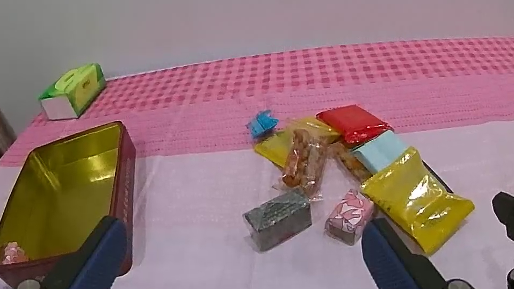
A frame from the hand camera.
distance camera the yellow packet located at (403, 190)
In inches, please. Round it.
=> 11 inches
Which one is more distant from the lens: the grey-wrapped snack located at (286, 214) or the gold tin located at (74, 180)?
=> the gold tin
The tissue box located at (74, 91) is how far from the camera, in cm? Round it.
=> 61 centimeters
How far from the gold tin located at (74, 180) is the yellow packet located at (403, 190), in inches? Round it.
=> 18 inches
